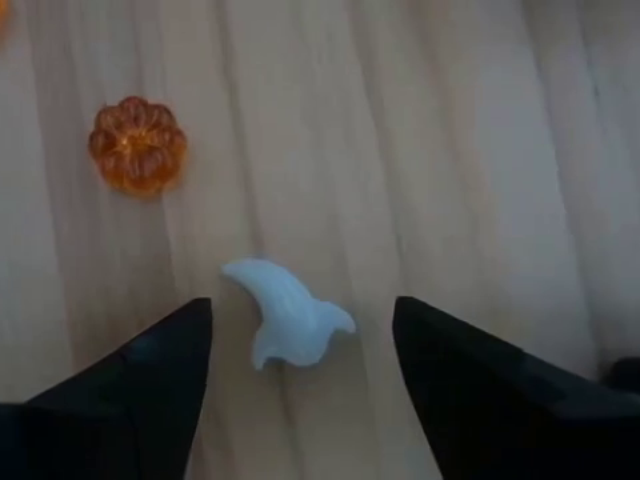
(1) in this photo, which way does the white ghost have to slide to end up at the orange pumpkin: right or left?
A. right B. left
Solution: B. left
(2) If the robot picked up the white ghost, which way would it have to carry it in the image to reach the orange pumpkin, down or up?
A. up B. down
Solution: A. up
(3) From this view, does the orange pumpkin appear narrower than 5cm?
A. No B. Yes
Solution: B. Yes
